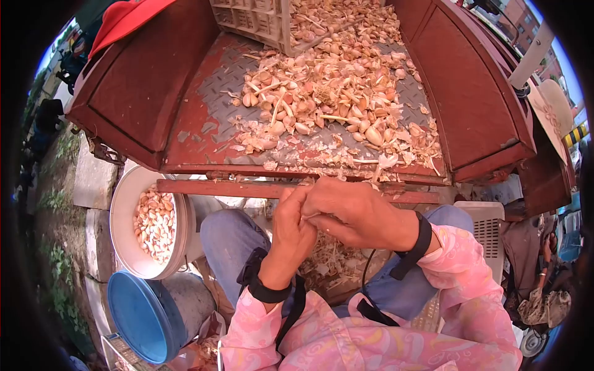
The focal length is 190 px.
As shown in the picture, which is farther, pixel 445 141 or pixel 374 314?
pixel 445 141

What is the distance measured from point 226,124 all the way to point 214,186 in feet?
0.41

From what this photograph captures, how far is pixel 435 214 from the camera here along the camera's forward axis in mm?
311

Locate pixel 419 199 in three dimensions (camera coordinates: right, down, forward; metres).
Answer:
(0.244, 0.021, 0.352)

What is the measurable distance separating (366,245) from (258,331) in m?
0.20

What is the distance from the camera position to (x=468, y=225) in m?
0.24

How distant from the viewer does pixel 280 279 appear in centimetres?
22.3

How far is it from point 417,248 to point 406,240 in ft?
0.07

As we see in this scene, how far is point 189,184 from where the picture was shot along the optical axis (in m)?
0.30

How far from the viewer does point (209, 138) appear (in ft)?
1.07

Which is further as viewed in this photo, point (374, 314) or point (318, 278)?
point (318, 278)

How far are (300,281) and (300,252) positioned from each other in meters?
0.23

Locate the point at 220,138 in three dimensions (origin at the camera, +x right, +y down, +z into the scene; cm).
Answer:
(-15.9, -9.6, 32.6)

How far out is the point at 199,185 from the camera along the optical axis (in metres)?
0.30

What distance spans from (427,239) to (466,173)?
0.705 feet

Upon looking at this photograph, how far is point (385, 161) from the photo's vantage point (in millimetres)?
312

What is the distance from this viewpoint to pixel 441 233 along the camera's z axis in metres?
0.20

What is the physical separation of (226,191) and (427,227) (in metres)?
0.30

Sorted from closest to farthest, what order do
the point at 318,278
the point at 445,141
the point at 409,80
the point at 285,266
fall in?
the point at 285,266 → the point at 445,141 → the point at 409,80 → the point at 318,278

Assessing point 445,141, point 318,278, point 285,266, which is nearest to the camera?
point 285,266

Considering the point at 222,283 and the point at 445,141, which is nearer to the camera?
the point at 222,283

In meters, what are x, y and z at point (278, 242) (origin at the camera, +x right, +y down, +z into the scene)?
(-0.033, 0.066, 0.231)

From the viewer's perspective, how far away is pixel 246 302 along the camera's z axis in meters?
0.23
